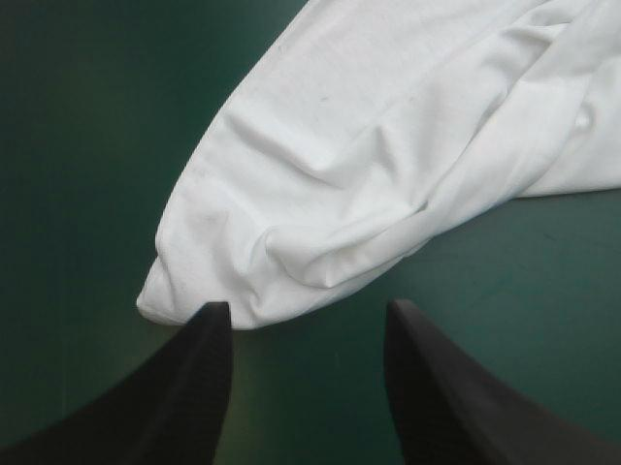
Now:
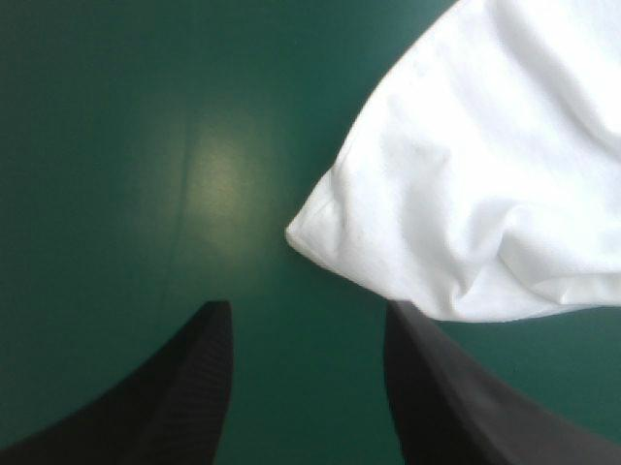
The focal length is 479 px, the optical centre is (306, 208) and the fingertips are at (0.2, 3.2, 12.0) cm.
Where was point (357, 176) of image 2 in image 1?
[172, 247]
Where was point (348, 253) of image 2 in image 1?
[180, 303]
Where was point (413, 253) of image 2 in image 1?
[227, 288]
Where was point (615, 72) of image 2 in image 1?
[310, 138]
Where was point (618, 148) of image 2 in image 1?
[327, 178]
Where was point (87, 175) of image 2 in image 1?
out of view
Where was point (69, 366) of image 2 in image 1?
out of view
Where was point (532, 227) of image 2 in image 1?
[281, 238]
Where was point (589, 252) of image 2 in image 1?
[318, 241]
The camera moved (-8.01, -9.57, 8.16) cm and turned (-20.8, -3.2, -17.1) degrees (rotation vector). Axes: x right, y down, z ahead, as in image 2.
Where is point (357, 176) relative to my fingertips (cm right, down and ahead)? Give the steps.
Same point in image 1: (172, 247)
Lens distortion: small
Corrected for the turn = (172, 247) rotated by (20.8, 3.2, 17.1) degrees = (215, 33)
Shift in y = 33 - 176 = -143 px
Pixels from centre = 33 - 208 = -175 px
Depth = (focal length × move down - pixels from centre × move ahead) / shift = (479 × (-9.57) - (-175) × 8.16) / (-143) = (-4584.03 - (-1428)) / (-143) = -3156.03 / (-143) = 22.1 cm
Right of the camera = (x - centre x) × depth / focal length = (357 - 306) × 22.1 / 479 = 2.4 cm
Down from the camera = (y - centre y) × depth / focal length = (176 - 208) × 22.1 / 479 = -1.5 cm
Offset = (right, down, depth) - fingertips = (2.4, -1.5, 22.1) - (0.2, 3.2, 12.0) = (2.2, -4.7, 10.1) cm
Between the fingers? no
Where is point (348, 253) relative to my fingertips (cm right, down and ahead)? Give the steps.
Same point in image 1: (180, 303)
Lens distortion: small
Corrected for the turn = (180, 303) rotated by (20.8, 3.2, 17.1) degrees = (211, 92)
Shift in y = 92 - 253 = -161 px
Pixels from centre = 92 - 208 = -116 px
Depth = (focal length × move down - pixels from centre × move ahead) / shift = (479 × (-9.57) - (-116) × 8.16) / (-161) = (-4584.03 - (-946.56)) / (-161) = -3637.47 / (-161) = 22.6 cm
Right of the camera = (x - centre x) × depth / focal length = (348 - 306) × 22.6 / 479 = 2.0 cm
Down from the camera = (y - centre y) × depth / focal length = (253 - 208) × 22.6 / 479 = 2.1 cm
Offset = (right, down, depth) - fingertips = (2.0, 2.1, 22.6) - (0.2, 3.2, 12.0) = (1.8, -1.1, 10.6) cm
Between the fingers? no
